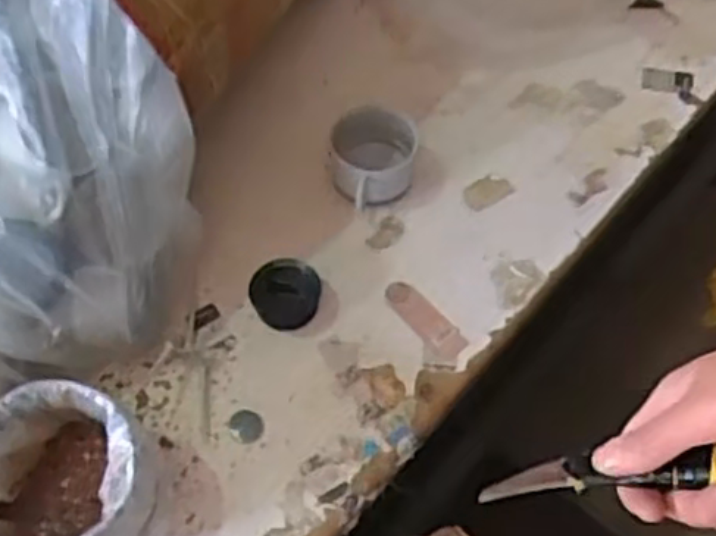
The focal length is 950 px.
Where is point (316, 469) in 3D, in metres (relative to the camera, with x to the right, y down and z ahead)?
(-0.038, 0.182, 0.858)

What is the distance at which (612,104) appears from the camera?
107.3cm

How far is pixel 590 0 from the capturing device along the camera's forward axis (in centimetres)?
112.4

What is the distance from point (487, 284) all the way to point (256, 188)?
0.941 ft

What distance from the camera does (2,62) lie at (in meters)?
0.758

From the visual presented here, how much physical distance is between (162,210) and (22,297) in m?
0.143

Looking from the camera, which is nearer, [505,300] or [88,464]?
[88,464]

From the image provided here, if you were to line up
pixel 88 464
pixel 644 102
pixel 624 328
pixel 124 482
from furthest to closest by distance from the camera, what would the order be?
pixel 624 328
pixel 644 102
pixel 88 464
pixel 124 482

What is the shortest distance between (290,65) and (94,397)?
474 millimetres

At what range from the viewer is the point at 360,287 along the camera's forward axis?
0.956 meters

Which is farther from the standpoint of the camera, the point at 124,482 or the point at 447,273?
the point at 447,273

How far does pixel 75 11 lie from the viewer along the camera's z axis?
2.463 feet

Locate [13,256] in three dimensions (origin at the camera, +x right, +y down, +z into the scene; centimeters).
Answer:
(-28.4, -1.0, 76.7)

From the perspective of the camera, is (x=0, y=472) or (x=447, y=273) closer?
(x=0, y=472)

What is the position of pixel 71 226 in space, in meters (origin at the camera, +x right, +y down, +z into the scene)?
(-0.244, -0.035, 0.797)

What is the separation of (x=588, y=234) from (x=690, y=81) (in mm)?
249

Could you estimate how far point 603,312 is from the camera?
161.3 cm

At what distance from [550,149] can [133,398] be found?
1.691 ft

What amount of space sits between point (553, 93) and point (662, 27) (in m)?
0.164

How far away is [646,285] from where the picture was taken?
1.648 metres

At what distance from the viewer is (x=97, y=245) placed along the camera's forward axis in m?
0.821

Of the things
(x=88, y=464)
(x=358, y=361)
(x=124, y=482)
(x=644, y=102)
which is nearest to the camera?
(x=124, y=482)

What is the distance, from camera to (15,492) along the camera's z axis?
2.564 ft
